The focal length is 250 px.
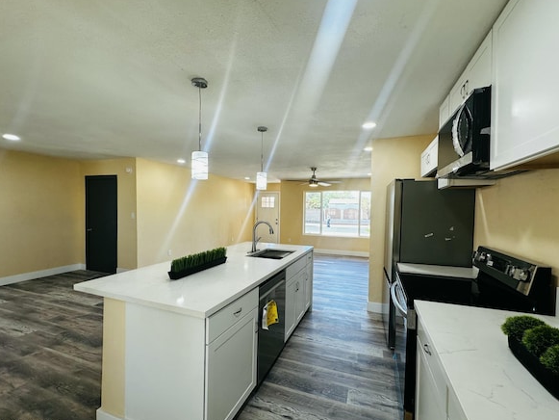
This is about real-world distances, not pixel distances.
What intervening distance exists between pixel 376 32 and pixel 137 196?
5.07 meters

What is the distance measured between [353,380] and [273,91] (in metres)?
2.56

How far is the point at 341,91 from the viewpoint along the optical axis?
2149 millimetres

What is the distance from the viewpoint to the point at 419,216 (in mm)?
2518

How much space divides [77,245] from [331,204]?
674 cm

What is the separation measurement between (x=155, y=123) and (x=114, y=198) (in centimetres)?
318

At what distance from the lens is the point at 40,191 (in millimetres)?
5005

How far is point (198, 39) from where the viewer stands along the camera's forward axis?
154cm

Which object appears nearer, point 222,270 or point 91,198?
point 222,270

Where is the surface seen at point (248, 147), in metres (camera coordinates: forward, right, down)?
(4.21, -0.50, -1.02)

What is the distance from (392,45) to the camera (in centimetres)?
152

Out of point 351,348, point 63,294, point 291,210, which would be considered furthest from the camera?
point 291,210

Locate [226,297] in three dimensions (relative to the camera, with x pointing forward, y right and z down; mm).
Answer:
(1483, -311, 518)

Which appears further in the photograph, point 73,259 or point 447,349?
point 73,259

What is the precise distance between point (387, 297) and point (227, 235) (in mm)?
5964

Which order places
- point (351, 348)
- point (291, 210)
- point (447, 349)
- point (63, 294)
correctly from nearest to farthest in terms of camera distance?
point (447, 349) → point (351, 348) → point (63, 294) → point (291, 210)

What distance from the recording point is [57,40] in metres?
1.59

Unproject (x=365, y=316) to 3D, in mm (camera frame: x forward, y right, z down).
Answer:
(3374, 1170, 1452)

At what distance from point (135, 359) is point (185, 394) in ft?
1.27

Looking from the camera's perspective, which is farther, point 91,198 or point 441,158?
point 91,198

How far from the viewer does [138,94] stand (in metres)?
2.30

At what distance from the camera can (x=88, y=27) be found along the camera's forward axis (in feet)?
4.80

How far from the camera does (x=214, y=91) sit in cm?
220
